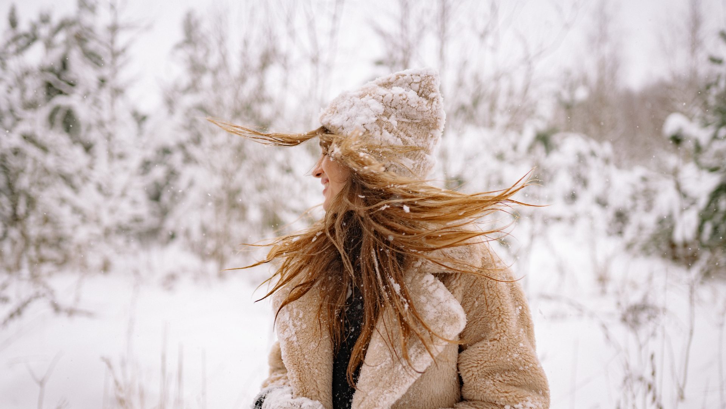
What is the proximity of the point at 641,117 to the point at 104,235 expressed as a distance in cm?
2826

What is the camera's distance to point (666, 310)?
3246mm

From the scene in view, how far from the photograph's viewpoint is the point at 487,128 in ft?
18.2

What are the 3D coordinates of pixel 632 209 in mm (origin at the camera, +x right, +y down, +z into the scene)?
(5846, 119, 7090)

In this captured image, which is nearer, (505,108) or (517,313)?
(517,313)

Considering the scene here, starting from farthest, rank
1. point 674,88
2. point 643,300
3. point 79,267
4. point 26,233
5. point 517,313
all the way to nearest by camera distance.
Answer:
point 674,88
point 79,267
point 26,233
point 643,300
point 517,313

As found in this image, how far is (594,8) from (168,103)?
13637 mm

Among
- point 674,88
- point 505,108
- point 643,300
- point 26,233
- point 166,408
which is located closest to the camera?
point 166,408

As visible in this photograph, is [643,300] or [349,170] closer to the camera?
[349,170]

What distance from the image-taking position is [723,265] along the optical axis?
4414 mm

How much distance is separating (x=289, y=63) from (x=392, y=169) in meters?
5.28

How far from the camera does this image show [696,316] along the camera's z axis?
409 centimetres

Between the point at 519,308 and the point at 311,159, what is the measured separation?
5.31 m

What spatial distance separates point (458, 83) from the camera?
4.67m

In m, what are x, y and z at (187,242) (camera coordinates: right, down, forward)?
(-5.14, 1.10, 9.60)

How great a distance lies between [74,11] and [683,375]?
12.2 meters

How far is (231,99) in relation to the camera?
7.23m

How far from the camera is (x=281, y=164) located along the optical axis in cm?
632

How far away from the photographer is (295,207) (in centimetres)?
645

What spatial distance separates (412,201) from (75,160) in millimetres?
8460

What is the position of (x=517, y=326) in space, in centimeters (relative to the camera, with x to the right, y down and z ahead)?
(54, 43, 114)

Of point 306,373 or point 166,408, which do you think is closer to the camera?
point 306,373

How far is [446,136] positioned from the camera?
479 centimetres
